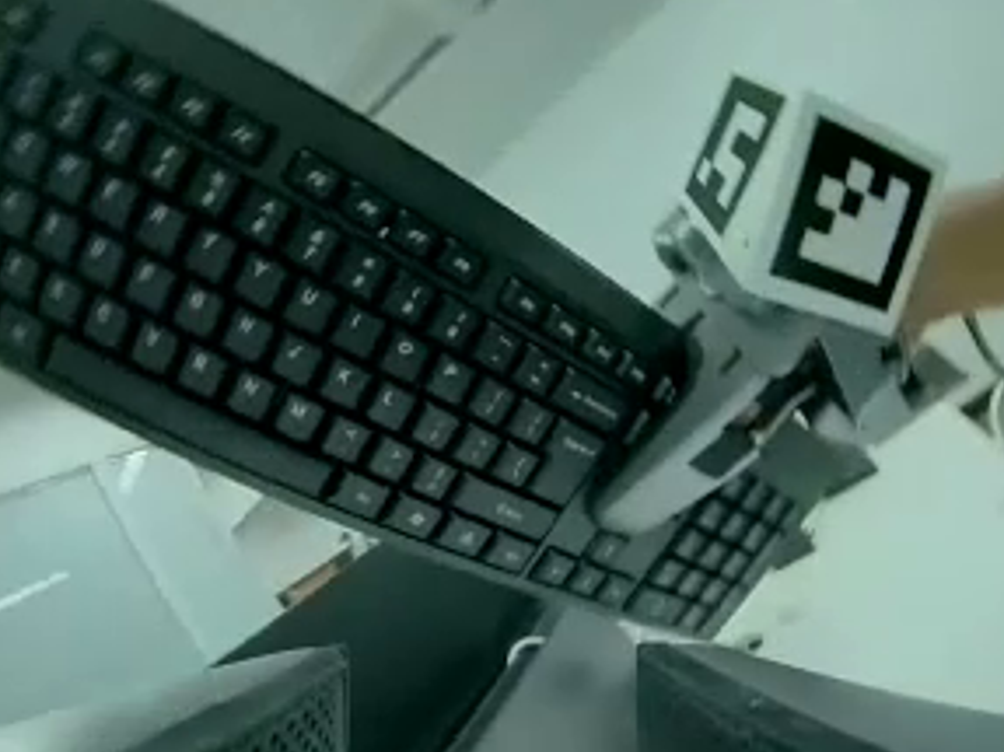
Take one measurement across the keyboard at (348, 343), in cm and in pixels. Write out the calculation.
True span ≈ 12.9 cm
Edge pixels: (268, 490), (444, 168)
Apparent span = √((444 - 268)² + (490 - 168)²) = 367 px
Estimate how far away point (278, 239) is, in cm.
16.0
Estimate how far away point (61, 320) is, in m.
0.14
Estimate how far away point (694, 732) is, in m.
0.07
